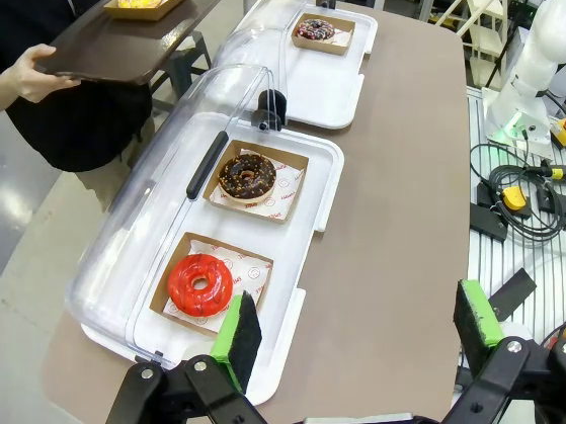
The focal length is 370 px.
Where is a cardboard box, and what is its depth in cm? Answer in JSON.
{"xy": [342, 24], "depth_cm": 90.8}
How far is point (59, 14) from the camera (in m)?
0.483
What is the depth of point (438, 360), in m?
0.477
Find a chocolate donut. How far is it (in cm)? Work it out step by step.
Pixel: (248, 176)
Edges: (219, 178), (275, 178)
Apparent span = 275 − 219 = 56 px
True span ≈ 9.4 cm
Distance from the camera = focal length × true span / apparent span = 370 × 9.4 / 56 = 62.1 cm
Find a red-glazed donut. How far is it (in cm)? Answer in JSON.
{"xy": [210, 300], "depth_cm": 45.9}
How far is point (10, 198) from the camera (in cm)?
147.0
